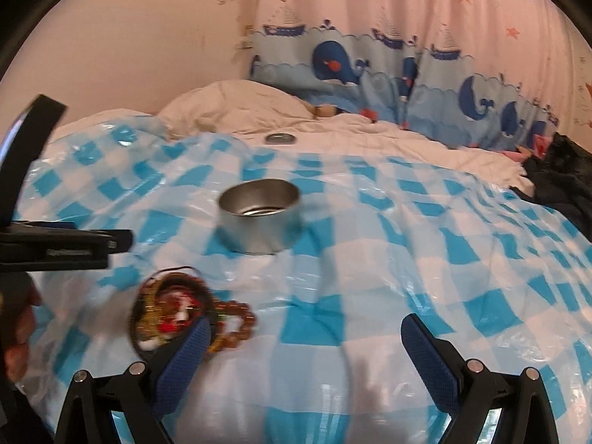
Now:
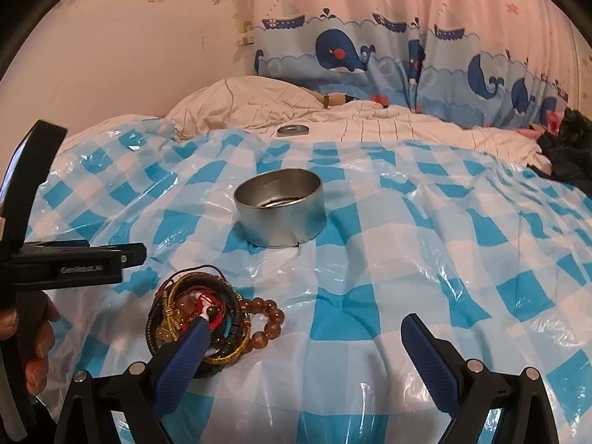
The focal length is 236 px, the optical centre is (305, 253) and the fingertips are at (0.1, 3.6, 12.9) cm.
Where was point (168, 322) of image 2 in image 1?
[148, 317]
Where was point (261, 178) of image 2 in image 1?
[244, 186]
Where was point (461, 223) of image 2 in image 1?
[433, 241]
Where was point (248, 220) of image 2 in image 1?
[229, 226]
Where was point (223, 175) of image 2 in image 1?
[208, 180]
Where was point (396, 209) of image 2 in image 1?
[370, 225]
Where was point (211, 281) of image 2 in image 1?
[191, 282]
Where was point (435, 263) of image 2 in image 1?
[403, 278]
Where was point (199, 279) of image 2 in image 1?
[180, 279]
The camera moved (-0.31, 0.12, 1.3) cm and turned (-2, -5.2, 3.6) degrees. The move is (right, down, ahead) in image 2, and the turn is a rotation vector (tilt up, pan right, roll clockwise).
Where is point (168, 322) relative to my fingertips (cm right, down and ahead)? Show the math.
Same point in image 1: (148, 317)
Lens distortion: too large to triangulate
Estimated depth: about 14.4 cm
Right of the camera: about -9.9 cm
Down from the camera: about 4.9 cm
From the fingertips = (right, down, depth) - fingertips = (-9.9, 4.9, 14.4) - (0.1, 3.6, 12.9) = (-10.0, 1.3, 1.5) cm
If I closed now, would that point be between the fingertips? no
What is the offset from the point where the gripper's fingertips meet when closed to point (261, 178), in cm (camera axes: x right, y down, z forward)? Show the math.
Same point in image 1: (244, 186)
Lens distortion: small
Without the rotation = (244, 186) rotated by (2, 5.2, -3.6) degrees = (262, 182)
Shift in y = 182 - 178 = 4 px, too small to triangulate
Estimated depth: about 28.4 cm
Right of the camera: about -5.6 cm
Down from the camera: about -9.5 cm
From the fingertips = (right, down, depth) - fingertips = (-5.6, -9.5, 28.4) - (0.1, 3.6, 12.9) = (-5.7, -13.1, 15.5) cm
If I closed now, would that point be between the fingertips? no
